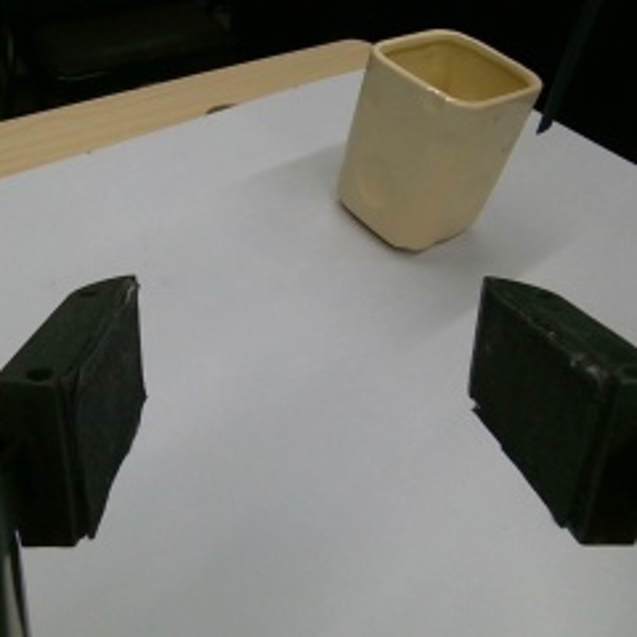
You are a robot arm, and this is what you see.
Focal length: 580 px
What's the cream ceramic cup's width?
Approximately 9.8 centimeters.
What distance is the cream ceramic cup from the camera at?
I'd say 36.6 centimeters.
